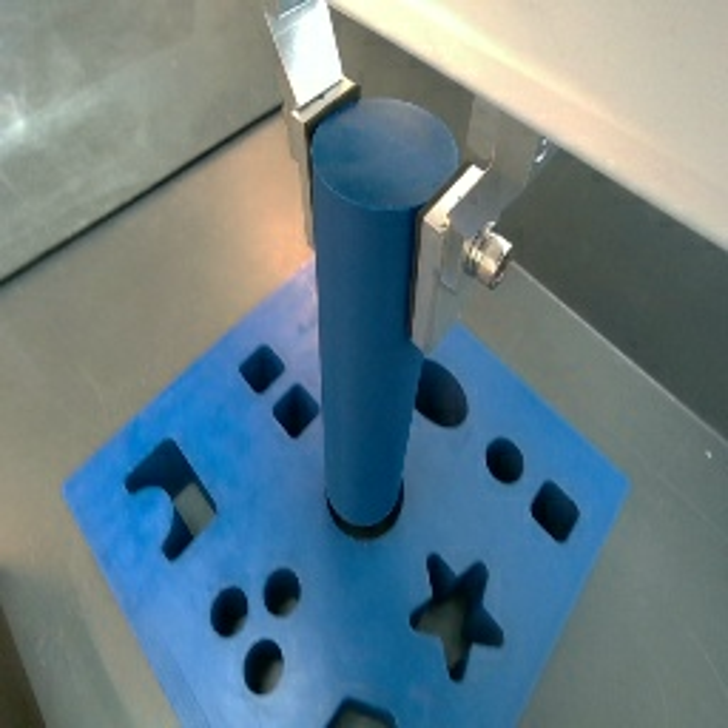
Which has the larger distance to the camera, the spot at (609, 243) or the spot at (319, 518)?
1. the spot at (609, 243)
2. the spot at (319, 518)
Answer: 1
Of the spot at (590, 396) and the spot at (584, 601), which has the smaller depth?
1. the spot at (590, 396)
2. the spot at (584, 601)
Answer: 2
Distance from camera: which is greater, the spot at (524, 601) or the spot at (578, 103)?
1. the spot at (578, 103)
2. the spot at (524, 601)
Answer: 2
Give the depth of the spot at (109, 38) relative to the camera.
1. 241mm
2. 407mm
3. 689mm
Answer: 2
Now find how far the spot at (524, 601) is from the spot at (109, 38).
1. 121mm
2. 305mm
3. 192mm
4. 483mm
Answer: 4
